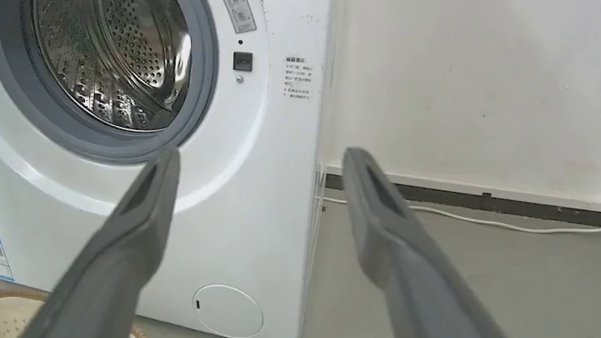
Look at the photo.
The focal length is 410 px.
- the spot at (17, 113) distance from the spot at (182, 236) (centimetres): 30.1
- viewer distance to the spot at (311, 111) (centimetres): 45.2
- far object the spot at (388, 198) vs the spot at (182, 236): spot at (182, 236)
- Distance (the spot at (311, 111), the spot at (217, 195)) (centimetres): 17.1
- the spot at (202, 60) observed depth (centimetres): 45.7
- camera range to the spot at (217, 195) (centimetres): 52.7
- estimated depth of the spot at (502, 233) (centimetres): 100.6
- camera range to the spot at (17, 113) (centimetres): 54.3
